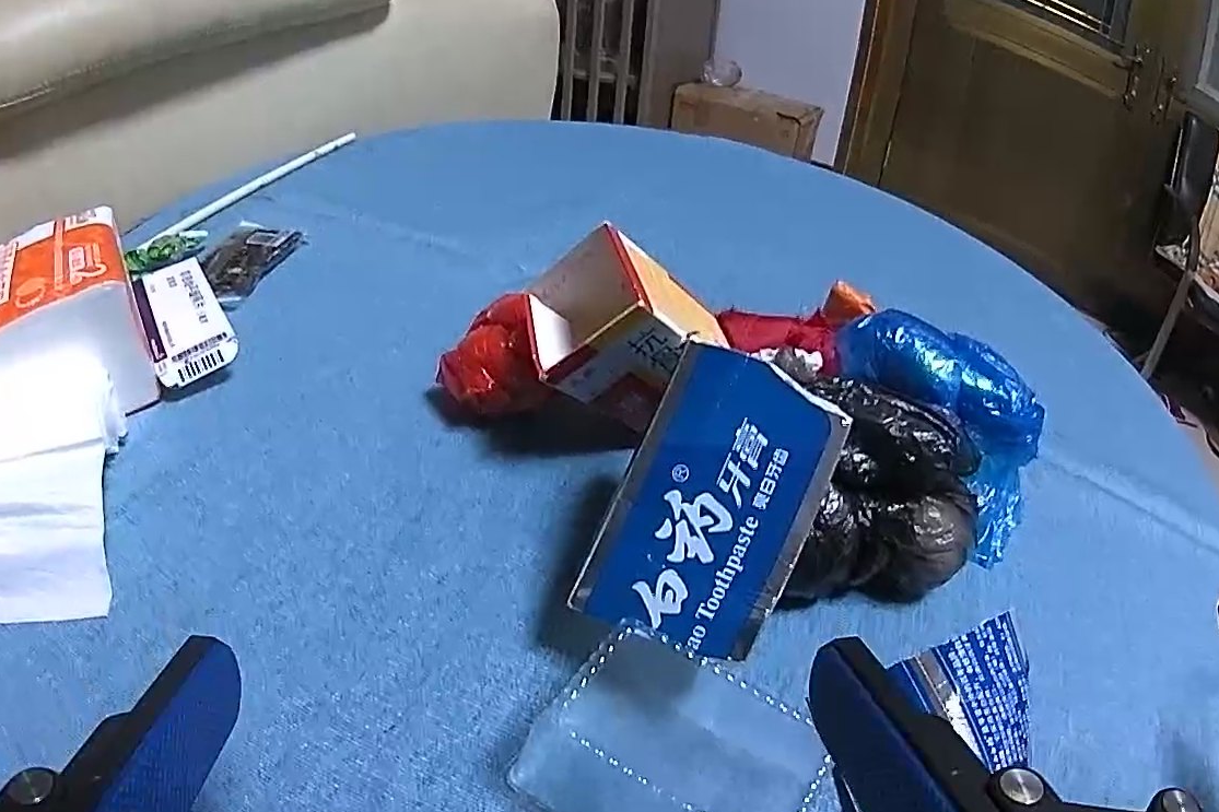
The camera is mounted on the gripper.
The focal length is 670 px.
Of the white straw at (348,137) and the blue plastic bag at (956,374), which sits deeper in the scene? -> white straw
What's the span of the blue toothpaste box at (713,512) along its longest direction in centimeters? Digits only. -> 8.4
